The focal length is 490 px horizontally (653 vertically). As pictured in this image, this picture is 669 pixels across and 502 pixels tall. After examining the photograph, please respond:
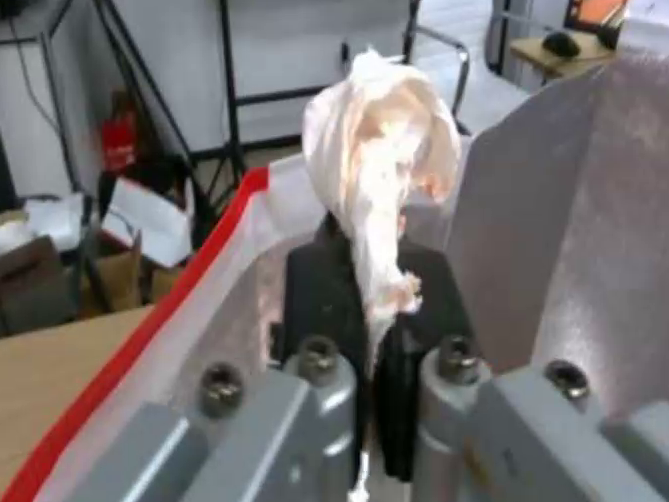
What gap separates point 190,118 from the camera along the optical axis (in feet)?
9.130

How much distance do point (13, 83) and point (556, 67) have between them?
5.117ft

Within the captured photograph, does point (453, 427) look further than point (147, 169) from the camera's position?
No

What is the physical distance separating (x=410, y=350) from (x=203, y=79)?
283.8cm

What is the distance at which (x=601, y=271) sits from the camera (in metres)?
0.300

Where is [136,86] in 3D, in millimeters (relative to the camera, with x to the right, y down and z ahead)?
(-1016, -636, 2423)

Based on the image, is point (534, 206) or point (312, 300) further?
point (534, 206)

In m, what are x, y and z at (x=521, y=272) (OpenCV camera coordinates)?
(0.117, 0.010, 0.308)

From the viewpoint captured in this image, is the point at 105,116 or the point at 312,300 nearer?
the point at 312,300

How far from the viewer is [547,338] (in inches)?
12.99

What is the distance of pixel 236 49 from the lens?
2.700 m

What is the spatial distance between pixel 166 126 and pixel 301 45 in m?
0.864

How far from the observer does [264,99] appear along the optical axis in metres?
2.741

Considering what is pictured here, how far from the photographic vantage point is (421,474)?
0.098 meters

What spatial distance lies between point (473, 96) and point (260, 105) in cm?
125.9

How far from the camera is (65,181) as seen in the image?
1597 mm

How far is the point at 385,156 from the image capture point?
11.8cm

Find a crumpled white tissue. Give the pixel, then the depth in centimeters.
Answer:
[380, 168], 11.6 centimeters
